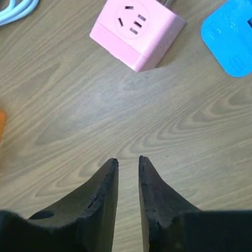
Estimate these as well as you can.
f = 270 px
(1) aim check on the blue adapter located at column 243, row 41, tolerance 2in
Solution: nope
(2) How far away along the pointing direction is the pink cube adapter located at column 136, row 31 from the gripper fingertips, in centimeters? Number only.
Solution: 13.2
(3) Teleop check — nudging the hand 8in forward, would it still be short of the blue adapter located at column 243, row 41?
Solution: nope
